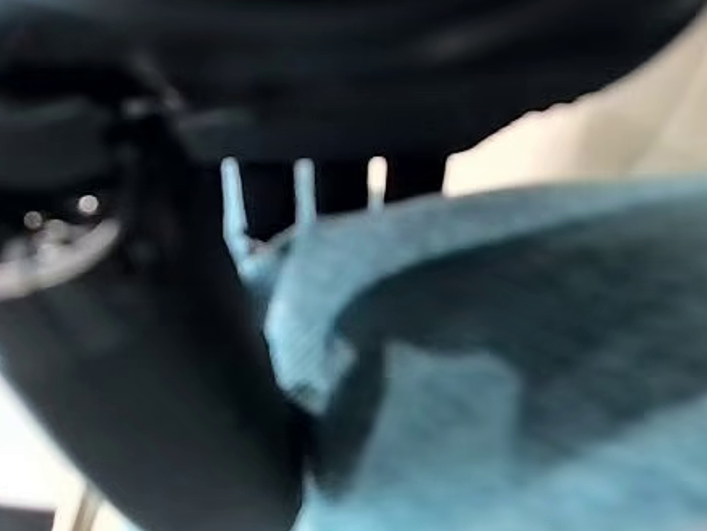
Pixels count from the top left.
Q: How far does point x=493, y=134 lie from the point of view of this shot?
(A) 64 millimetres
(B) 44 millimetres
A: A
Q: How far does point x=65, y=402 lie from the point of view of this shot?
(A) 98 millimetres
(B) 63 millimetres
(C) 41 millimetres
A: B
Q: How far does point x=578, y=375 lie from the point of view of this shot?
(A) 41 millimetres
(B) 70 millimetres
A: B
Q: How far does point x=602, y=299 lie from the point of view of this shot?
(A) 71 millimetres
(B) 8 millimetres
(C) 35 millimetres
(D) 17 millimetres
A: A
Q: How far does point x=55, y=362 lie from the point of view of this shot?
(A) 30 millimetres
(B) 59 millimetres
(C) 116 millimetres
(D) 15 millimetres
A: B
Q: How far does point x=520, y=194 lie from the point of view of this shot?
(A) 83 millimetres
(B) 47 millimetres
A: A
